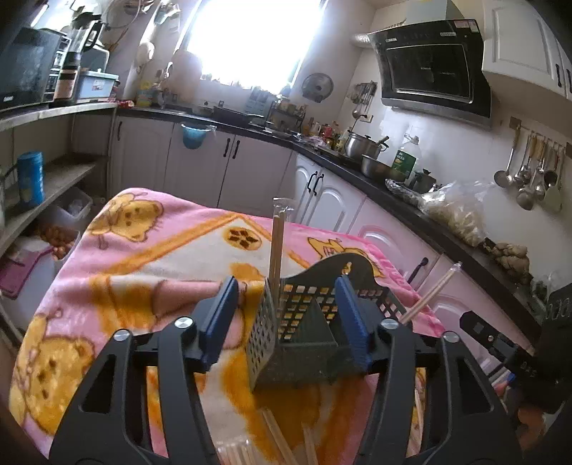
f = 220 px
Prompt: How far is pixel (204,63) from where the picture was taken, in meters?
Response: 1.434m from the camera.

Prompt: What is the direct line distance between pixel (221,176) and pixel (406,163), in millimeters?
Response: My estimate is 1154mm.

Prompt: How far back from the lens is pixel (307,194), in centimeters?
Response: That's 124.2cm.

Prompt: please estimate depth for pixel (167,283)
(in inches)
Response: It's roughly 10.9in from the lens.

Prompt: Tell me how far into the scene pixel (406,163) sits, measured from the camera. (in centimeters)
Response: The depth is 107.2cm.

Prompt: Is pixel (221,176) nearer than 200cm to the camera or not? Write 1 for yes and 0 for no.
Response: 1

